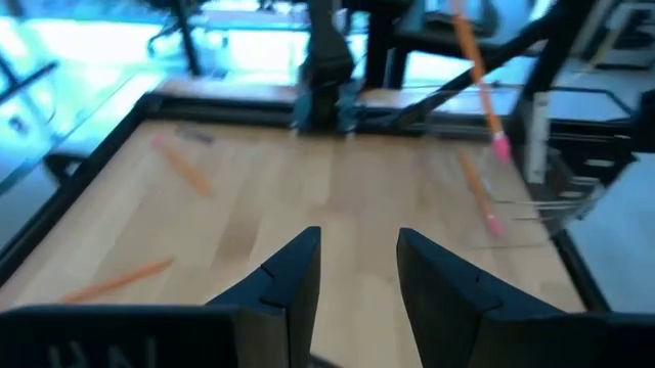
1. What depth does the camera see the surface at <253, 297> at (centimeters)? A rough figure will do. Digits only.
6
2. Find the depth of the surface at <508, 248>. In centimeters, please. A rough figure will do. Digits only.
46
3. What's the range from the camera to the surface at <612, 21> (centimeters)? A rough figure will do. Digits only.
292
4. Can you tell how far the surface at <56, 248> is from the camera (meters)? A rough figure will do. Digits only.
0.44
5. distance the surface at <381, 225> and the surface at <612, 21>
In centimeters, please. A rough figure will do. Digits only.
377
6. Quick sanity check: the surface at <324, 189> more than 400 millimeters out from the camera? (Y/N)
Y.
